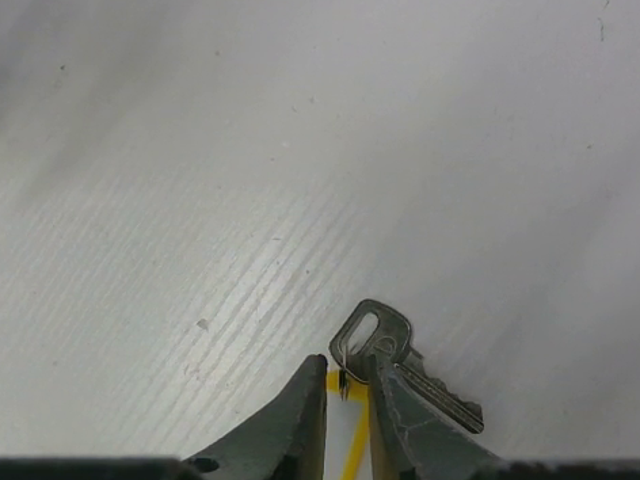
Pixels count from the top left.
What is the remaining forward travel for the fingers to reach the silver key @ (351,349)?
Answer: About 12 mm.
